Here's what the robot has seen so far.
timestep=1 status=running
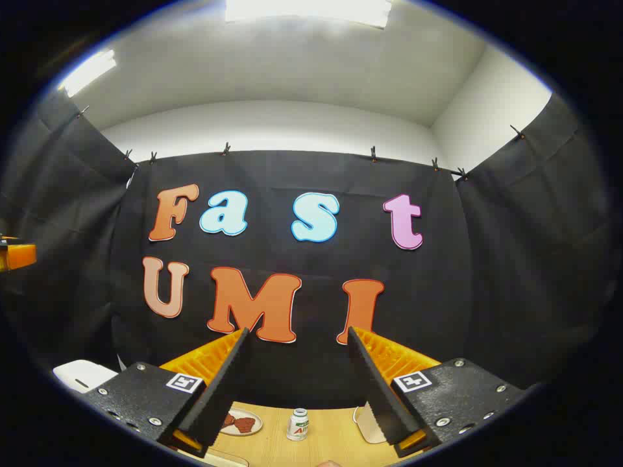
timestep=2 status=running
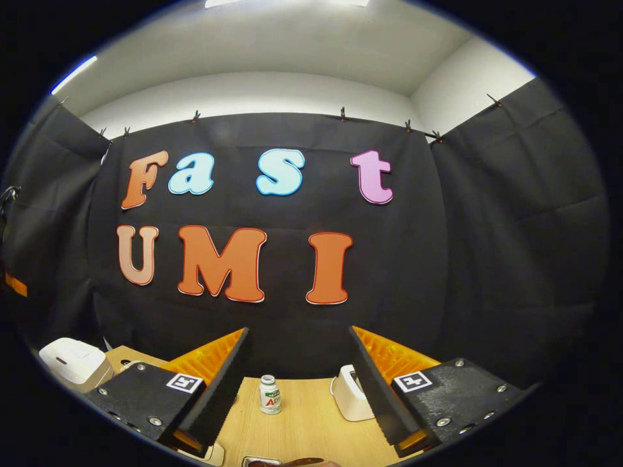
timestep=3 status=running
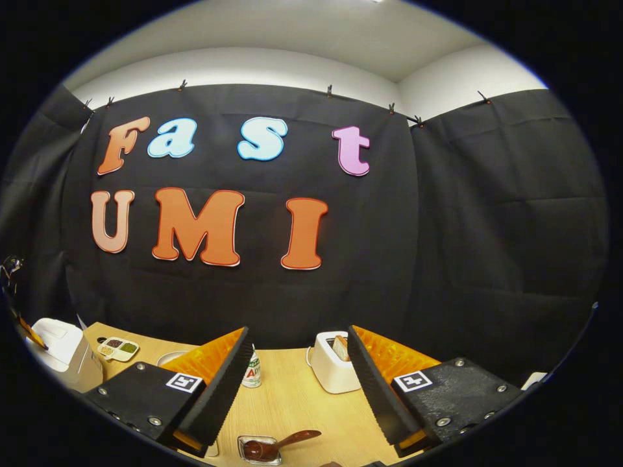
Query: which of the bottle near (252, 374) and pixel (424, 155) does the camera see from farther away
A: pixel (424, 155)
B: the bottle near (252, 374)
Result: A
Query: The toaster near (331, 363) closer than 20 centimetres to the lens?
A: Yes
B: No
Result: B
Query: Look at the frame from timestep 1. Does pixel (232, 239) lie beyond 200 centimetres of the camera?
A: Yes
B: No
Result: B
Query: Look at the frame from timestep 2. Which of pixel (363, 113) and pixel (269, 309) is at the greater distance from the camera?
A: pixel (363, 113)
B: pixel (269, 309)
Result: A
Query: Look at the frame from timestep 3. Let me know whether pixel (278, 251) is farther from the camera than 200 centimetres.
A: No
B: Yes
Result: A
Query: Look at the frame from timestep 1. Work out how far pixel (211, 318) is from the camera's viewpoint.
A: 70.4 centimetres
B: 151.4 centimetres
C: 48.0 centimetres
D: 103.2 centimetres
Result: A
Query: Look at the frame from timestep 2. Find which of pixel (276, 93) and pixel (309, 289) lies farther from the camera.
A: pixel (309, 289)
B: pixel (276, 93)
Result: B
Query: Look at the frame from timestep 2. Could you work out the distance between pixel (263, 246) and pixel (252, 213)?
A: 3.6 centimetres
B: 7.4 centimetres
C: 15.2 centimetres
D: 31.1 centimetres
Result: C
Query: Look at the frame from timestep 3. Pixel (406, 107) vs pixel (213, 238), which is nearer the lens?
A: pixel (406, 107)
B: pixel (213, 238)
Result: B
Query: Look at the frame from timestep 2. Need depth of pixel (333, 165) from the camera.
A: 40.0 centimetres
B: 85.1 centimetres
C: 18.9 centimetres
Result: B
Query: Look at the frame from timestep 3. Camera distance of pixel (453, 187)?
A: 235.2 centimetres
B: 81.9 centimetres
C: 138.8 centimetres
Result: B
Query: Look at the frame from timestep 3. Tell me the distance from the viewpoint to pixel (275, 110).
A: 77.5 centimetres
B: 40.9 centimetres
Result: A
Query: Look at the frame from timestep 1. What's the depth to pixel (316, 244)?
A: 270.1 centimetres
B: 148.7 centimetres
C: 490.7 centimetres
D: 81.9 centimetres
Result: D
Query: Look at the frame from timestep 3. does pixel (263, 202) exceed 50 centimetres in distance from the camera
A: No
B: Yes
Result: B
